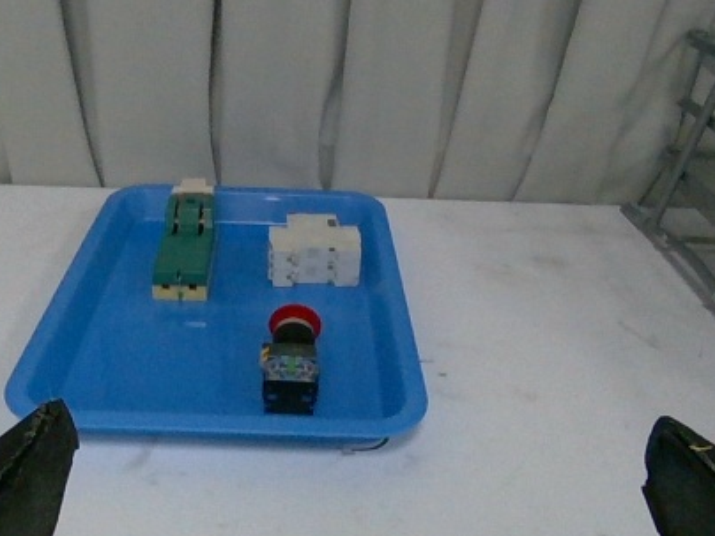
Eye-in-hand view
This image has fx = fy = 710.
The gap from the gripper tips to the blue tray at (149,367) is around 421 mm.
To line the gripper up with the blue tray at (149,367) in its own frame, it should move 105 mm to the left and 249 mm down.
